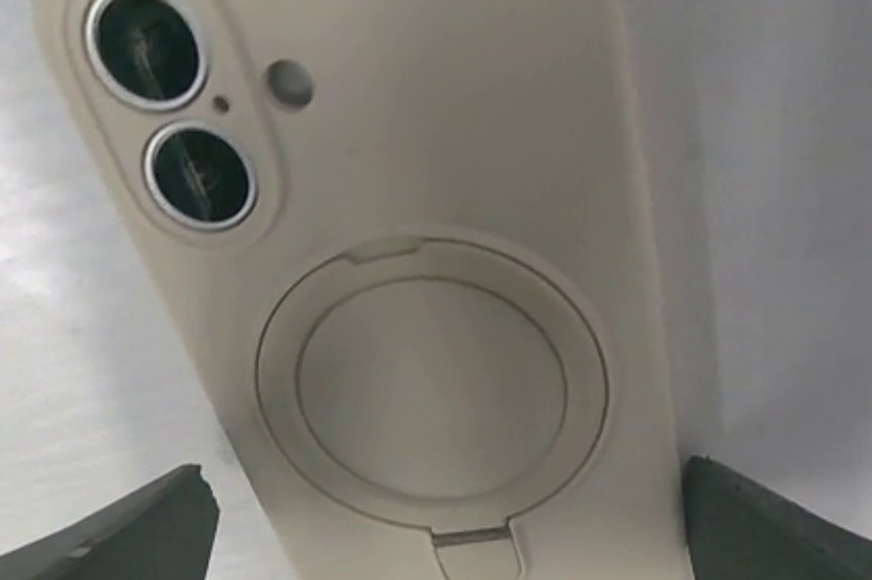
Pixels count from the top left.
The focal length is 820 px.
Prompt: Relative to my fingertips, how far to the side is the cream phone case at (409,353)?
Response: 0.005 metres left

